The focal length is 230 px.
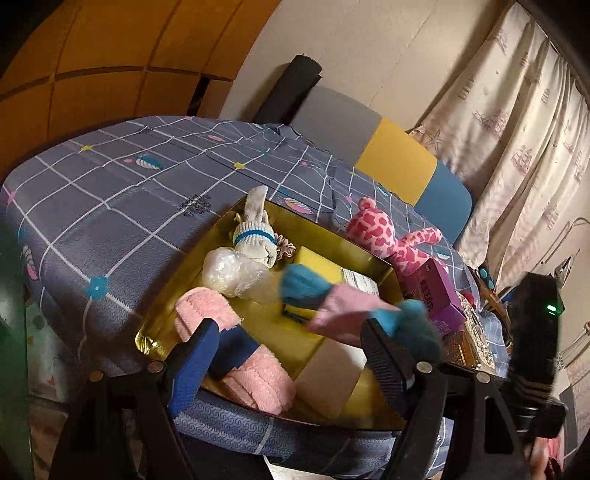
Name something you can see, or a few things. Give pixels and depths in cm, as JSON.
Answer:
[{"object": "white foam block", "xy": [332, 380], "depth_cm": 20.4}, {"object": "box", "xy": [332, 236], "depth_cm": 35.5}, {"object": "yellow sponge", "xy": [317, 262], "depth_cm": 30.8}, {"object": "checked blanket", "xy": [129, 192], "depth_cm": 27.7}, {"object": "white sock", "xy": [254, 236], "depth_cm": 27.1}, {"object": "pink slipper", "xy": [207, 310], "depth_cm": 17.1}]

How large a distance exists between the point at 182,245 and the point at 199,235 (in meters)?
0.033

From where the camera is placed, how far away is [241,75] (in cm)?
105.1

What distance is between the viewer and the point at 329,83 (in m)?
1.006

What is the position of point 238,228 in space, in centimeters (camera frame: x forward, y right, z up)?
(28.1, -6.5, 3.7)

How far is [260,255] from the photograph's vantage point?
267 mm

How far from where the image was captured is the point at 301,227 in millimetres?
354

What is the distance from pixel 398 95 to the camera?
0.950 m

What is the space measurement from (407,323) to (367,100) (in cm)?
133.4

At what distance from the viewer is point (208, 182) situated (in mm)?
394

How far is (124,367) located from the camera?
0.456ft

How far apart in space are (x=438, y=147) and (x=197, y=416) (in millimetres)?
1507

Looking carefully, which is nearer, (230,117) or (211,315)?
(211,315)

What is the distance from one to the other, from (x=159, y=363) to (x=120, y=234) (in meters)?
0.229

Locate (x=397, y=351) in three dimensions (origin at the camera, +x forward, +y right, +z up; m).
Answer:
(0.082, 0.045, -0.039)

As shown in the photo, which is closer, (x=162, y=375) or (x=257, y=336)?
(x=162, y=375)

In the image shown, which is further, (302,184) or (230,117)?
(230,117)

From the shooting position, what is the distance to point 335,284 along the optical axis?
169 millimetres
